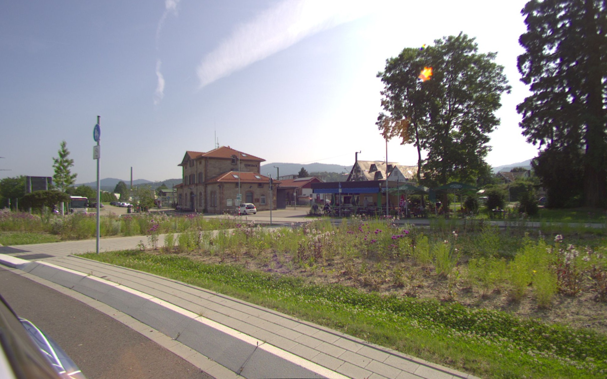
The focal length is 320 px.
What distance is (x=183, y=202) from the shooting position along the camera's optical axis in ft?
196

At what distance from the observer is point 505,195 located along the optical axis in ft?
102

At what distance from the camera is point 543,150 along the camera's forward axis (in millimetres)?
32725

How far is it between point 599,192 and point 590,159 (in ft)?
12.0

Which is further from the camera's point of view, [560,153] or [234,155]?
[234,155]

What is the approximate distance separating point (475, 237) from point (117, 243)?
1198 cm

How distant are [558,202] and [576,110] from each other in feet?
29.6

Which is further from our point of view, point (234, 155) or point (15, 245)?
point (234, 155)

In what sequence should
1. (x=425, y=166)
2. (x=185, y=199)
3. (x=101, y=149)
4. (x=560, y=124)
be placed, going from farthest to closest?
(x=185, y=199) > (x=560, y=124) > (x=425, y=166) > (x=101, y=149)

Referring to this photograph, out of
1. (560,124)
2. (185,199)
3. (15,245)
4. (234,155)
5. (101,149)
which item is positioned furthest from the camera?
(185,199)

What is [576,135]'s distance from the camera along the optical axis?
26.5 m

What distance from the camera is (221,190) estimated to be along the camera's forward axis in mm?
44323

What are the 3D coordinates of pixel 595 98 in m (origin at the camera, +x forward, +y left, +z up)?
(27.81, -26.12, 7.70)

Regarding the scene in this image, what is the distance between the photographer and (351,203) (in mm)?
31905

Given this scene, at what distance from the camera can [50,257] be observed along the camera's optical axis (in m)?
7.39

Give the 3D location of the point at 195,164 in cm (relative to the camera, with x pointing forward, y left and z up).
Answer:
(5304, 1743, 389)

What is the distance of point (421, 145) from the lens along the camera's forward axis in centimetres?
2814

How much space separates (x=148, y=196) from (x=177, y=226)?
1089 centimetres

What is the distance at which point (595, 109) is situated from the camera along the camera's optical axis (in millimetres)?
28049

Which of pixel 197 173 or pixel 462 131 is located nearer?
pixel 462 131

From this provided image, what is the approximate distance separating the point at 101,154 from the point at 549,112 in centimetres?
3315

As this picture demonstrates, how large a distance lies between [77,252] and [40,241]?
3935mm

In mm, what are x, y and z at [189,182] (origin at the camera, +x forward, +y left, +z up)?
(55721, 19358, 1070)
